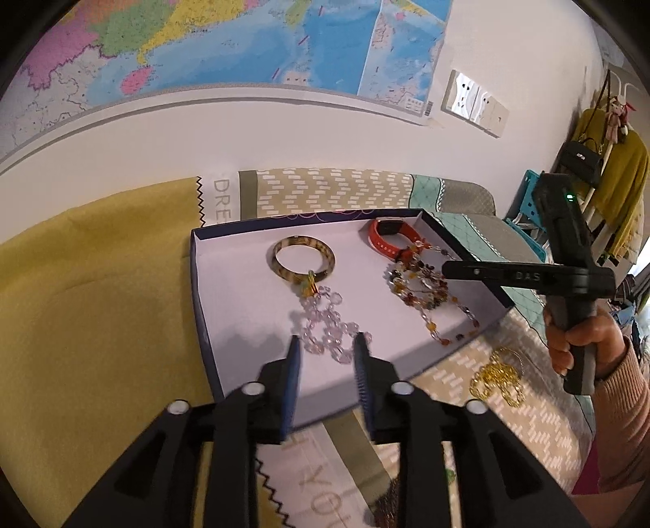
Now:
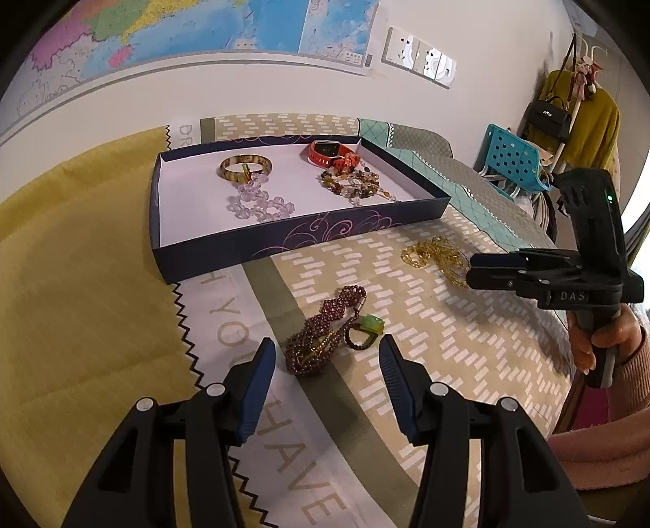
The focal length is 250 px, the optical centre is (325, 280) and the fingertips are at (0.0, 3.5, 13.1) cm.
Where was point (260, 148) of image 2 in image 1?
[317, 227]
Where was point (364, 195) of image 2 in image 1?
[435, 305]
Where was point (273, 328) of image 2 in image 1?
[363, 492]
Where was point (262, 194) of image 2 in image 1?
[333, 316]
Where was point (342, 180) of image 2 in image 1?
[412, 282]
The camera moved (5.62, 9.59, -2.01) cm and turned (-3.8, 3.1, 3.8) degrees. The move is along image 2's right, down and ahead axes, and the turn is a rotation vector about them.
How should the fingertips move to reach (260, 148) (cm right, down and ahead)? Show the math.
In image 1: (317, 227)
Lens distortion: too large to triangulate
Depth ≈ 28.3 cm
Right of the camera ≈ -8.4 cm
Down from the camera ≈ -17.1 cm
Offset = (right, down, depth) - fingertips = (-8.4, -17.1, 28.3) - (0.0, 3.5, 13.1) = (-8.4, -20.6, 15.2) cm
If I closed now, would that point be between the fingertips? no
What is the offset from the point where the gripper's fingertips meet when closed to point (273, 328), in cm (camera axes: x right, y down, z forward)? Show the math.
In image 1: (363, 492)
Lens distortion: too large to triangulate
Depth ≈ 14.3 cm
Right of the camera = (x - centre x) * depth / focal length = (273 - 325) * 14.3 / 250 = -3.0 cm
Down from the camera = (y - centre y) * depth / focal length = (328 - 280) * 14.3 / 250 = 2.7 cm
Offset = (right, down, depth) - fingertips = (-3.0, 2.7, 14.3) - (0.0, 3.5, 13.1) = (-3.0, -0.8, 1.2) cm
If I closed now, would that point be between the fingertips? maybe
